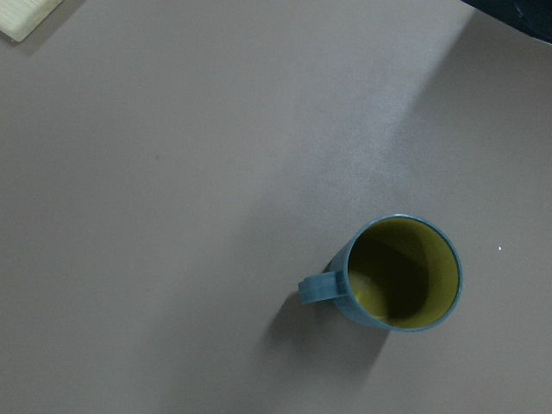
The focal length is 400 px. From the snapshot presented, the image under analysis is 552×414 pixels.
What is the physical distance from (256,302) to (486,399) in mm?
221

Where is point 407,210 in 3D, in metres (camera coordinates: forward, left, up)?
(0.392, -0.128, -0.005)

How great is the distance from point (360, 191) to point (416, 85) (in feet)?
0.450

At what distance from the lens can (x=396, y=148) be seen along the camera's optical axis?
409 mm

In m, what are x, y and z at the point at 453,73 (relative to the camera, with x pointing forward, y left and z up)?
(0.436, -0.193, 0.144)

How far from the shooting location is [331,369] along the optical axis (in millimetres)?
350

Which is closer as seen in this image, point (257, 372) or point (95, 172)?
point (257, 372)

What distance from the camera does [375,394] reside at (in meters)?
0.347

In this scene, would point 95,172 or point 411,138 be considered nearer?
point 95,172

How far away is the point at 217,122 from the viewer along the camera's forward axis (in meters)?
0.406

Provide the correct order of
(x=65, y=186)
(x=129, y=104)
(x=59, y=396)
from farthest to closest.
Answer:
1. (x=129, y=104)
2. (x=65, y=186)
3. (x=59, y=396)

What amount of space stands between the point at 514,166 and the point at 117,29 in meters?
0.442

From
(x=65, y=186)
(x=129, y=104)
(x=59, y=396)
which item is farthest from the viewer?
(x=129, y=104)

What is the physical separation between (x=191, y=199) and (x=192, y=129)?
0.240 ft

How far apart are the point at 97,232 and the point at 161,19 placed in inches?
9.45

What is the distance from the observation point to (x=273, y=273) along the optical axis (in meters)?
0.369

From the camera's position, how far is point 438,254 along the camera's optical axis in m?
0.306

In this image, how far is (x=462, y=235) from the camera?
0.389 metres

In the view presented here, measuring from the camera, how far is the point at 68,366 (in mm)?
340

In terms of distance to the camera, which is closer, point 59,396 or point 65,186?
point 59,396

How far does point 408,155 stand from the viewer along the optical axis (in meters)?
0.407

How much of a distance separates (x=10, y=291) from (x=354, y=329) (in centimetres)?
30.9

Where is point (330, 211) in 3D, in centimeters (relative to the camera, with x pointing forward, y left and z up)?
(38.8, -5.2, -0.6)
